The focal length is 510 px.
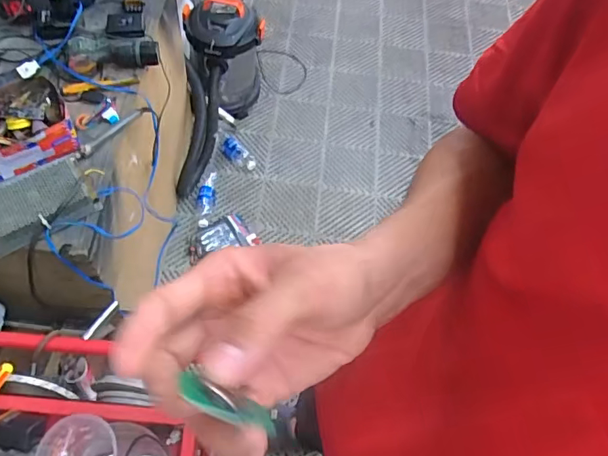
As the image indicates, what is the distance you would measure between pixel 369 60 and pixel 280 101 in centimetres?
53.3

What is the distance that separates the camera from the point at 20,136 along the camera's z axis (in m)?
0.928

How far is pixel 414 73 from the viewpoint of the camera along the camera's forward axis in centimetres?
227.2

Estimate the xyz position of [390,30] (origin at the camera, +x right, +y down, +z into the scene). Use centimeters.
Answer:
(41.9, -96.4, 246.1)

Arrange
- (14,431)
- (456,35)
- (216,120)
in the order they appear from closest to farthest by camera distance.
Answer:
(14,431) < (216,120) < (456,35)

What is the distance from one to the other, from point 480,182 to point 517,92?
0.226 feet

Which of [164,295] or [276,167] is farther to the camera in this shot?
[276,167]

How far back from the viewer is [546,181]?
0.953 ft

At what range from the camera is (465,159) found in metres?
0.407

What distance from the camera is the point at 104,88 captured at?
102.9cm

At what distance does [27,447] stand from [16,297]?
0.495 meters

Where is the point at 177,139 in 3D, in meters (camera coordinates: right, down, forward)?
(-0.424, -0.296, 1.643)

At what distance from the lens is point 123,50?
103.0cm

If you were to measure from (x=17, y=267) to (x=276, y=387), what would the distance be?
2.741ft

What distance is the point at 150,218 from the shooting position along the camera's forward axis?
106.5 cm

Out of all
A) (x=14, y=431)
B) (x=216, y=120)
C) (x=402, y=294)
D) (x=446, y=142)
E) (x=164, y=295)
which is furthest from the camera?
(x=216, y=120)

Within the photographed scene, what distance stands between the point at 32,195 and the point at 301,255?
0.764 meters

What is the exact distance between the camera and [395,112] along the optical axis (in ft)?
6.996

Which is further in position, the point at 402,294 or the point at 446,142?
the point at 446,142

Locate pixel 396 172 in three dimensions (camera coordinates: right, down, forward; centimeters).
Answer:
(34.8, -21.5, 196.7)

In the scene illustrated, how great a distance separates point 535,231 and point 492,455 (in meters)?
0.127

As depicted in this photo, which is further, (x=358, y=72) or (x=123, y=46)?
(x=358, y=72)

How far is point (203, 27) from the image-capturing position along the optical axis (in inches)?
60.89
